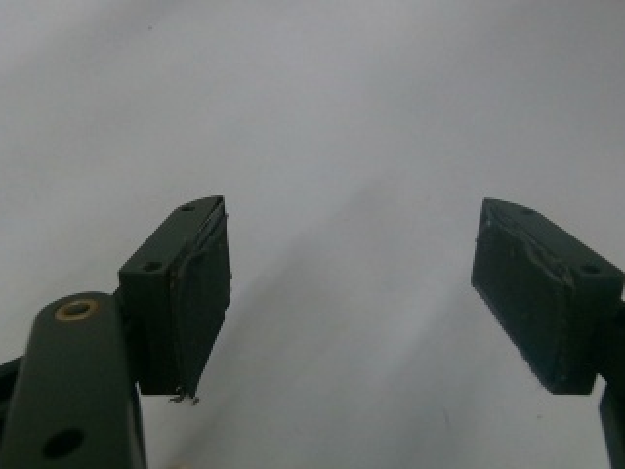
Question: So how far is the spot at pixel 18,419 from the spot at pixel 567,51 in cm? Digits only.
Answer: 21.9

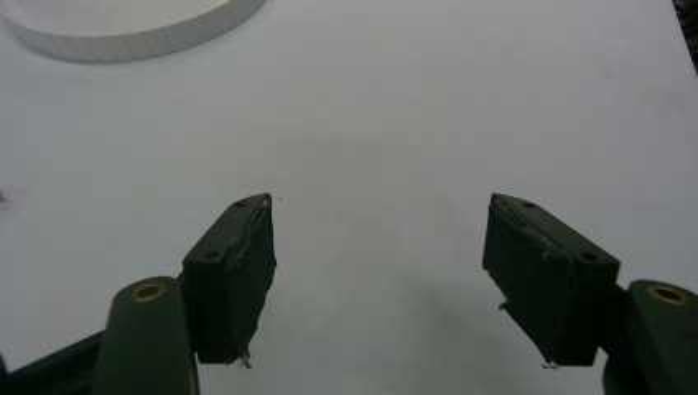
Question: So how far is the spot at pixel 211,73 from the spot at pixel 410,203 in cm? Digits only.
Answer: 13.0

